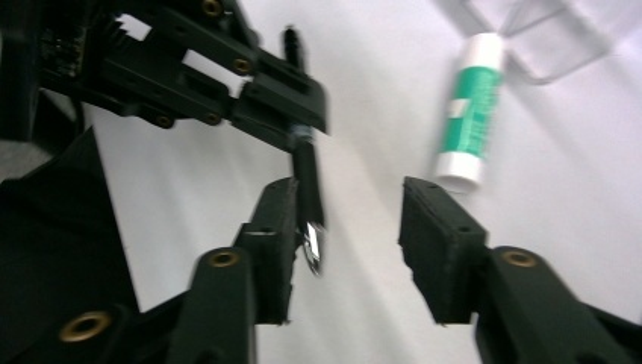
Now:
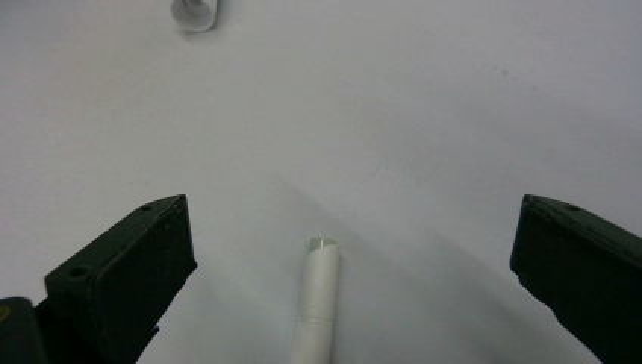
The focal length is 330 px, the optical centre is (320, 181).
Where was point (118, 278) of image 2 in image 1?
on the gripper
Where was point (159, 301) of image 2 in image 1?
on the gripper
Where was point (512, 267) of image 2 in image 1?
on the gripper
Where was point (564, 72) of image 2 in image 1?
out of view
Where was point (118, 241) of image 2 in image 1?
on the gripper
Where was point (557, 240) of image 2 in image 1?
on the gripper
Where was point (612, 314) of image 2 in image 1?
on the gripper
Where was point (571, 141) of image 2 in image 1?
out of view
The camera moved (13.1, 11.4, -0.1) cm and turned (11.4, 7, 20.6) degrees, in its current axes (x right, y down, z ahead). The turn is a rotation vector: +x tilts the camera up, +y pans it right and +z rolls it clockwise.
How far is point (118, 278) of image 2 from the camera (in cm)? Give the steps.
In image 1: it moves with the camera, so can't triangulate
Estimated depth ≈ 6.2 cm
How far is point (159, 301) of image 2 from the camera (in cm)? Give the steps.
In image 1: it moves with the camera, so can't triangulate
Estimated depth ≈ 7.4 cm
